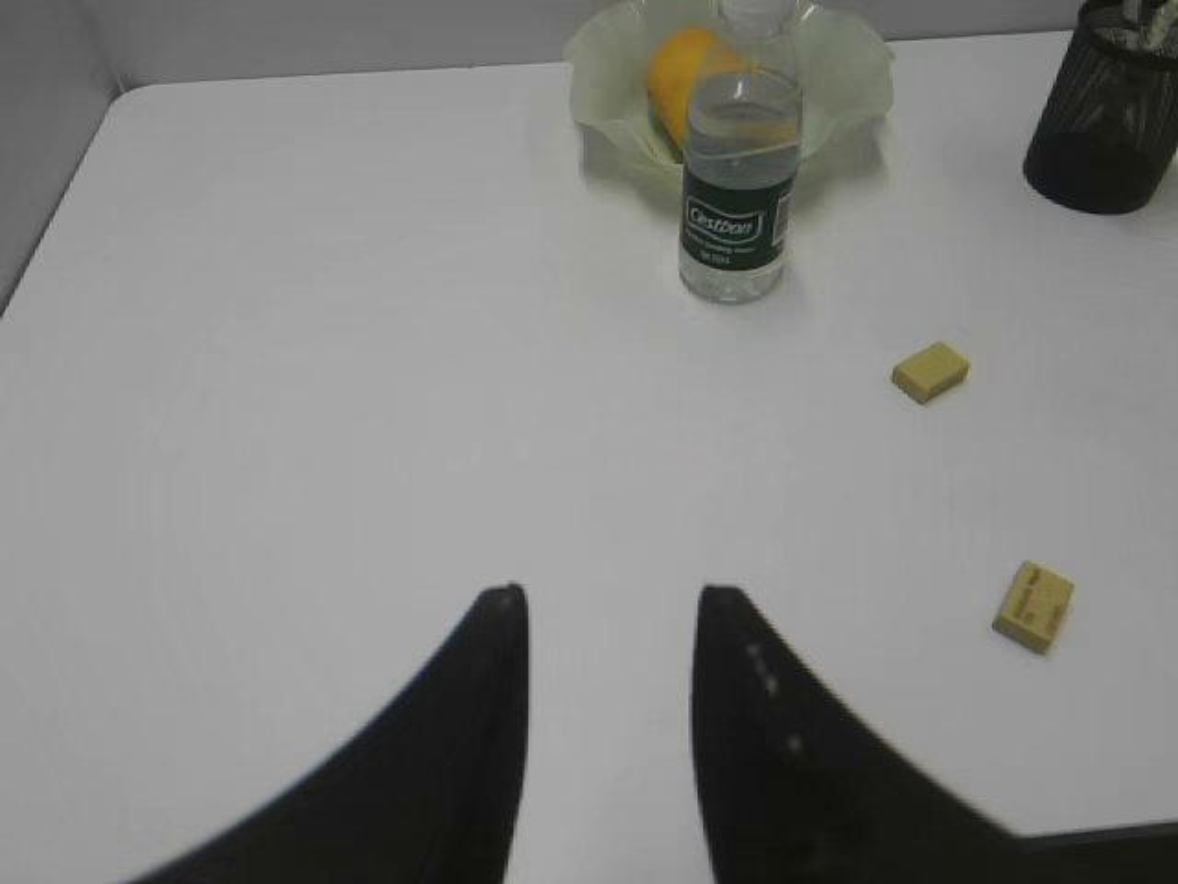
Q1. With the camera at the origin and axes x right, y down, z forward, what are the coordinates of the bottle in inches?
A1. (2.9, -4.9, 17.2)

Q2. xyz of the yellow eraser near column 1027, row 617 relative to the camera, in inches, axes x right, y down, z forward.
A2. (6.9, 3.3, 14.3)

